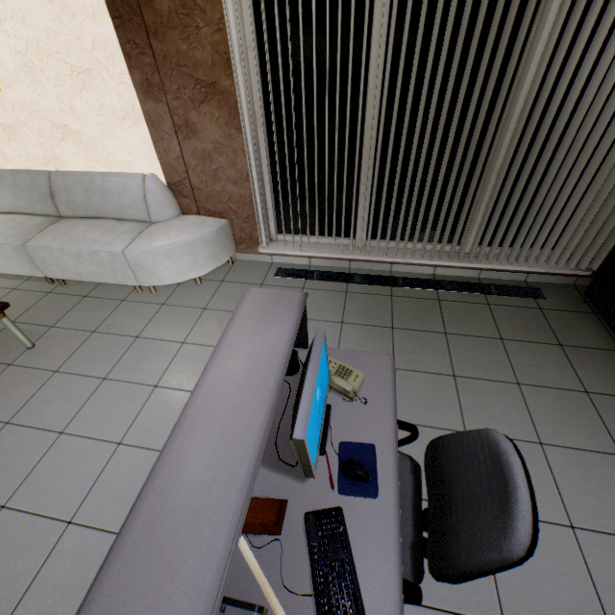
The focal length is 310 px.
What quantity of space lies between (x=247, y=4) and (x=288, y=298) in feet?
8.63

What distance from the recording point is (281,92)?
292cm

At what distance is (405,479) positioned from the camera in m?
1.54

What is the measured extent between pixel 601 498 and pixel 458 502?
1545 millimetres

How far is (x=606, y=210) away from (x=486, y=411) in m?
2.20

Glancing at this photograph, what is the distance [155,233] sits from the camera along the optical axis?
3365 mm

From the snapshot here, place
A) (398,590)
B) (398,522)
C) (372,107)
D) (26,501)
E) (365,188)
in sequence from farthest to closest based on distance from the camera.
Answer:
(365,188)
(372,107)
(26,501)
(398,522)
(398,590)

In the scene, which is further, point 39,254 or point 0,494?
point 39,254

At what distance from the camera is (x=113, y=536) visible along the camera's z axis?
1857 mm

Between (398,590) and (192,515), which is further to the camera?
(398,590)

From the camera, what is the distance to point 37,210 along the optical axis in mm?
3775

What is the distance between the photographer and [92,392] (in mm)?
2621

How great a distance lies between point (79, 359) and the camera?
9.50 feet

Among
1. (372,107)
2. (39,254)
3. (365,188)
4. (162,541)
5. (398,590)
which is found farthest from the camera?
(39,254)

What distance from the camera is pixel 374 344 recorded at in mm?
2908

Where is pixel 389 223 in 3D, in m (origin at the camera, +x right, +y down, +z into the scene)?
(0.87, -0.90, 3.27)

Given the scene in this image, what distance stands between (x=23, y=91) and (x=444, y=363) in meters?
4.96

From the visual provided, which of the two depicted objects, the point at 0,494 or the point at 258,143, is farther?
the point at 258,143

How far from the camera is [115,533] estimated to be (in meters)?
1.87

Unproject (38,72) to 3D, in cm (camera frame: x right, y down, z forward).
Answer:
(-263, -230, 301)

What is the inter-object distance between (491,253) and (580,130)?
1190mm

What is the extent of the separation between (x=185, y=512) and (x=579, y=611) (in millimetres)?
2078

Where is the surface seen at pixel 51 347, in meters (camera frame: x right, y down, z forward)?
(-2.52, 0.39, 3.03)
